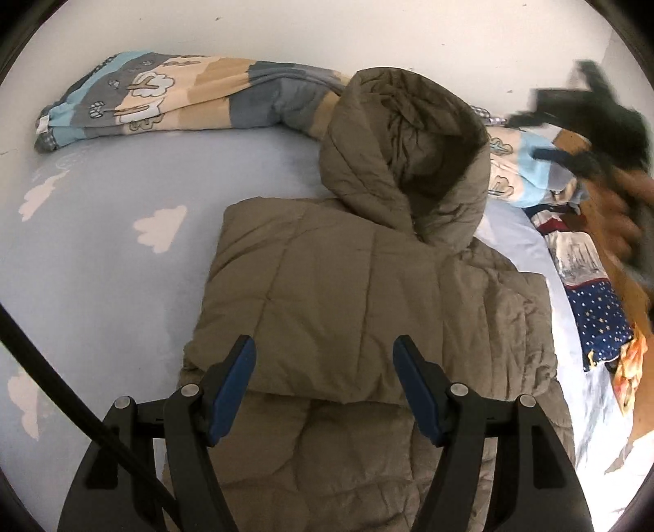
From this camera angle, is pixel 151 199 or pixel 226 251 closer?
pixel 226 251

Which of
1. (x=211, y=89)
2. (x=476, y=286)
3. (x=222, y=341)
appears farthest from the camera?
(x=211, y=89)

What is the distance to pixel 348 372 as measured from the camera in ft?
0.515

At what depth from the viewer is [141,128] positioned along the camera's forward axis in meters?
0.360

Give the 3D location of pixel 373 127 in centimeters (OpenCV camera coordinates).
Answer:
(7.6, -23.7, 35.2)

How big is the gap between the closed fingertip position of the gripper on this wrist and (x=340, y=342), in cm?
3.8

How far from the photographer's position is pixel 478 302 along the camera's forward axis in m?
0.221

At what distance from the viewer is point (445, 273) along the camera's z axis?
8.89 inches

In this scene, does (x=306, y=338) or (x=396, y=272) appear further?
(x=396, y=272)

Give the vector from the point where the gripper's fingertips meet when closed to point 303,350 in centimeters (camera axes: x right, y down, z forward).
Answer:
(-1.5, 1.6, 2.9)

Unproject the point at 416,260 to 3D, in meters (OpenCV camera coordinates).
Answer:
(0.085, -0.013, 0.227)

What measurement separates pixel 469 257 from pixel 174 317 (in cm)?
37.8

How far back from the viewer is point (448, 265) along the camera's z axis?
235 millimetres

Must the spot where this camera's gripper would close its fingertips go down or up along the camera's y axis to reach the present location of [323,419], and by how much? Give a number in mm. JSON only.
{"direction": "down", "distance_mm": 74}

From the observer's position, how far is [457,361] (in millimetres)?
175

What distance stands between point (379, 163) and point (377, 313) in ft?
0.809

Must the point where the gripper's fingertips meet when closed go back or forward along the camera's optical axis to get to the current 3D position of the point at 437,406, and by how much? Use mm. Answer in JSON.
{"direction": "back", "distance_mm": 65}

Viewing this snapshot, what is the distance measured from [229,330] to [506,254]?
54.9cm

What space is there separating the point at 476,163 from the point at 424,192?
4.12 inches

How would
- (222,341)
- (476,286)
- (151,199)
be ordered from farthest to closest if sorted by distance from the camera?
(151,199), (476,286), (222,341)

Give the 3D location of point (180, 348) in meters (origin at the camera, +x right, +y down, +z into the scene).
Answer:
(-0.131, 0.067, 0.190)

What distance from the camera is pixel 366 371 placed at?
0.529 feet

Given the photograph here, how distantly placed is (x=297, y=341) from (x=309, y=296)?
0.034 m

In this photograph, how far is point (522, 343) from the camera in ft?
0.686

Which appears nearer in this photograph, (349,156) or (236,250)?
(236,250)

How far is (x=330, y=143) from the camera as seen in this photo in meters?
0.326

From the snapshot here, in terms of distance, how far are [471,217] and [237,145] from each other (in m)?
0.424
